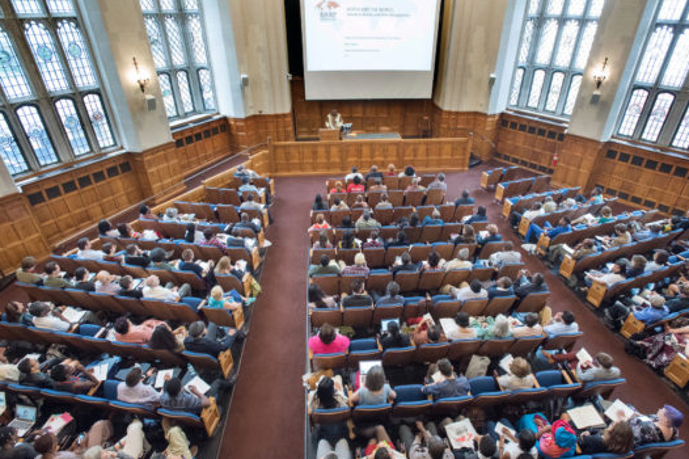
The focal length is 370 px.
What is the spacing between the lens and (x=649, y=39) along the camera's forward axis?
34.5ft

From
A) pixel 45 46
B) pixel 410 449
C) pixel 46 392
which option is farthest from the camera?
pixel 45 46

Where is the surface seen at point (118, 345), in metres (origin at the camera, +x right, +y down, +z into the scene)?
(-3.20, 1.65, 5.29)

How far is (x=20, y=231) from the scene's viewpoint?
8576 millimetres

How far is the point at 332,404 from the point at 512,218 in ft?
24.8

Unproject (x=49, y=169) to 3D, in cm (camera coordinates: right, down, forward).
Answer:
(-746, -150, 959)

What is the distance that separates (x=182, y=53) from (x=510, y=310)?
515 inches

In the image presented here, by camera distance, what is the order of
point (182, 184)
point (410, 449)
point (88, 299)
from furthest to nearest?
point (182, 184)
point (88, 299)
point (410, 449)

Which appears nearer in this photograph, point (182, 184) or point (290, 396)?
point (290, 396)

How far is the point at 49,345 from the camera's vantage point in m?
5.97

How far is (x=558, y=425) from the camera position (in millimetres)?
4062

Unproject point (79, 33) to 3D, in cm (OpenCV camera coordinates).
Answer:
(-673, -497, 969)

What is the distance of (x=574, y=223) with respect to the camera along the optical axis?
9.05 metres

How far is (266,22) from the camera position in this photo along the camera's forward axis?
13054 millimetres

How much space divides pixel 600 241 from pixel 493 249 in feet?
9.08

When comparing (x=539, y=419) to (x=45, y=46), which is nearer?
(x=539, y=419)

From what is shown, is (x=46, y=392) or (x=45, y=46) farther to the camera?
(x=45, y=46)

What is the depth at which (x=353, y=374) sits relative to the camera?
17.5ft

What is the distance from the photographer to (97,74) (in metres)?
10.2

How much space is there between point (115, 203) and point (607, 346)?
40.7ft

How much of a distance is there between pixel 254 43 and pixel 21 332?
1113 centimetres

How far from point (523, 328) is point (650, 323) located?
255cm

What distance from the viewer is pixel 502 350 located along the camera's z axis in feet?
17.9
